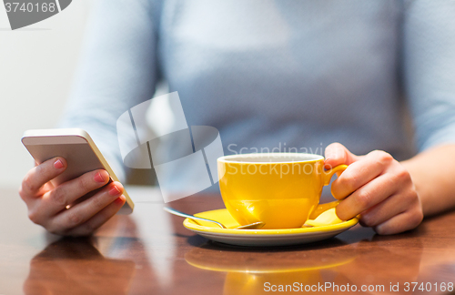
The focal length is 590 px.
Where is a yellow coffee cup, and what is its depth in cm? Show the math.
Location: (274, 188)
Edge pixels: (219, 187), (338, 201)
Size in pixels = √((338 − 219)² + (201 − 187)²) = 120 px
Real size ≈ 10.7 cm
Depth = focal length × real size / size in pixels = 590 × 10.7 / 120 = 52.6 cm
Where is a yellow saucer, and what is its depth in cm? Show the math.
Location: (267, 236)
Edge pixels: (185, 227), (354, 225)
Size in pixels = √((354 − 185)² + (227 − 225)²) = 169 px
Real size ≈ 14.1 cm
Depth = focal length × real size / size in pixels = 590 × 14.1 / 169 = 49.2 cm
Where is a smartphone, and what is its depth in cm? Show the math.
Location: (72, 153)
Edge pixels: (27, 130), (134, 205)
Size in pixels = √((134 − 27)² + (205 − 130)²) = 131 px
Real size ≈ 11.6 cm
Depth = focal length × real size / size in pixels = 590 × 11.6 / 131 = 52.2 cm
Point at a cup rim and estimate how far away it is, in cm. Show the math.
Location: (269, 154)
Edge pixels: (217, 158), (323, 157)
Size in pixels = √((323 − 217)² + (158 − 157)²) = 106 px
Real size ≈ 10.0 cm
Depth = focal length × real size / size in pixels = 590 × 10.0 / 106 = 55.7 cm
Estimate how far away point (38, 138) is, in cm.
51.9
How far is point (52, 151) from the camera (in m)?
0.542
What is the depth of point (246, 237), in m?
0.489
